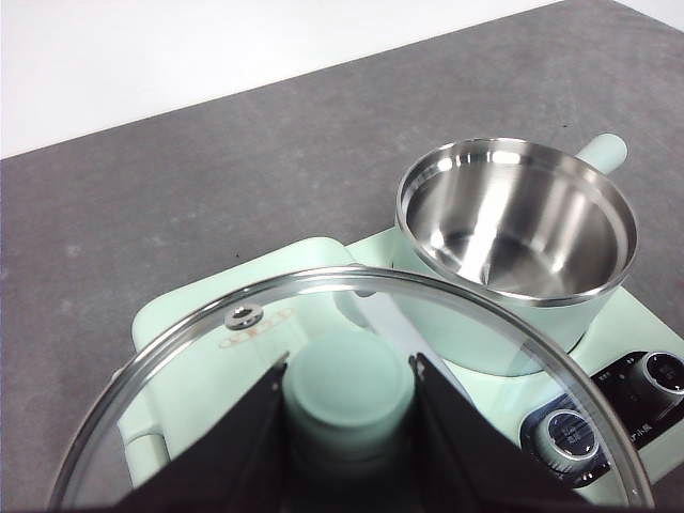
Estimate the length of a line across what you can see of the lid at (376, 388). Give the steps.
Actual size ≈ 15.1 cm
Endpoints: (106, 388), (596, 388)
Size in the image = 596 - 106 = 490 px
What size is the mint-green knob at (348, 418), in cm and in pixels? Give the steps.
Actual size ≈ 3.0 cm
Endpoints: (348, 331), (348, 469)
Size in the image = 469 - 331 = 138 px
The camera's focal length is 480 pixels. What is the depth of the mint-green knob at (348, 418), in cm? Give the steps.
Distance from the camera = focal length × actual size / size in the image = 480 × 3.0 / 138 = 10.4 cm
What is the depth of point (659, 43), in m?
0.783
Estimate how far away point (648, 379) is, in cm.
32.0
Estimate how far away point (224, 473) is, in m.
0.075
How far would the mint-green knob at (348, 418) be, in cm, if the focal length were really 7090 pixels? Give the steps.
Distance from the camera = focal length × actual size / size in the image = 7090 × 3.0 / 138 = 154.1 cm
